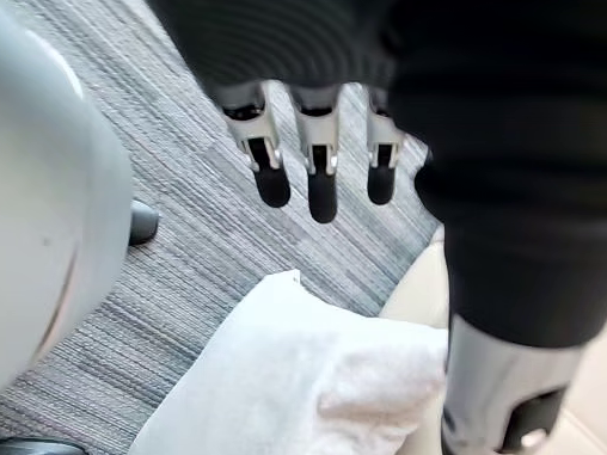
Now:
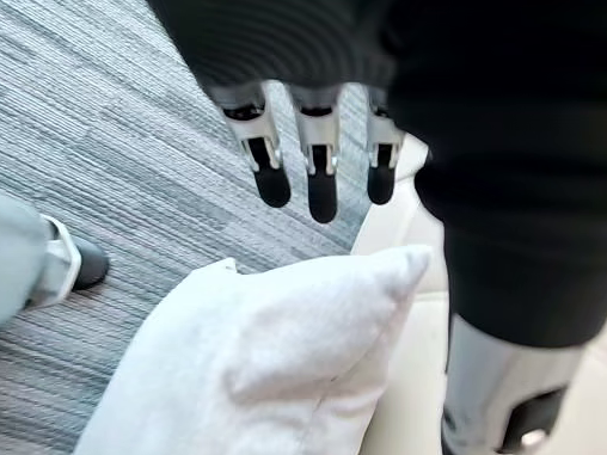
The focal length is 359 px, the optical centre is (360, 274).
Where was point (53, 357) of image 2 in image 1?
[147, 324]
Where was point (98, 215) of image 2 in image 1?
[205, 215]
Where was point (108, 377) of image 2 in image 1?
[186, 350]
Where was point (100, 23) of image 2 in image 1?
hidden
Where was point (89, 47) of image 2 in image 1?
hidden
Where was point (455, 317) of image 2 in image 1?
on the gripper
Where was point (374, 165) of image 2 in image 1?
on the gripper
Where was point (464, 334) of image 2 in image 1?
on the gripper
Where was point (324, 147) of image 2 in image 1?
on the gripper
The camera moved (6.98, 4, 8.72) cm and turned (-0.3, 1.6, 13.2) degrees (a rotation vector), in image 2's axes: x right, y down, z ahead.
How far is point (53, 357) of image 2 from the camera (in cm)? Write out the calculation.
Match in image 1: (147, 324)
Lens distortion: small
Corrected for the turn = (147, 324) rotated by (0.3, -1.6, -13.2) degrees = (151, 372)
Shift in x = 151 - 53 = 98 px
Pixels from centre = 151 - 360 = -209 px
Depth = (focal length · move right - pixels from centre · move ahead) / shift = (359 · 6.98 - (-209) · 8.72) / 98 = (2505.82 - (-1822.48)) / 98 = 4328.3 / 98 = 44.2 cm
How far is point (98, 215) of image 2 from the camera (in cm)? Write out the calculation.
Match in image 1: (205, 215)
Lens distortion: small
Corrected for the turn = (205, 215) rotated by (0.3, -1.6, -13.2) degrees = (183, 251)
Shift in x = 183 - 98 = 85 px
Pixels from centre = 183 - 360 = -177 px
Depth = (focal length · move right - pixels from centre · move ahead) / shift = (359 · 6.98 - (-177) · 8.72) / 85 = (2505.82 - (-1543.44)) / 85 = 4049.26 / 85 = 47.6 cm
